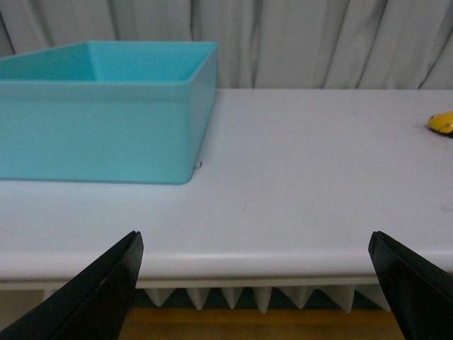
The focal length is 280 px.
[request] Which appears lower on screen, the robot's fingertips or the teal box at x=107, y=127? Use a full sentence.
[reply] In the camera image, the robot's fingertips appear lower than the teal box at x=107, y=127.
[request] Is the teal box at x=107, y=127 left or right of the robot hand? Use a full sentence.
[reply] To line up with the teal box at x=107, y=127, the gripper must shift left.
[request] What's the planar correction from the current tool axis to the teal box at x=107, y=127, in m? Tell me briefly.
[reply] Go 0.128 meters left and 0.032 meters down.
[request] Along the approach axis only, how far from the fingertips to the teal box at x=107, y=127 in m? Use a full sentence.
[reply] Only counting the approach direction, the teal box at x=107, y=127 is forward of the fingertip plane by 0.190 meters.
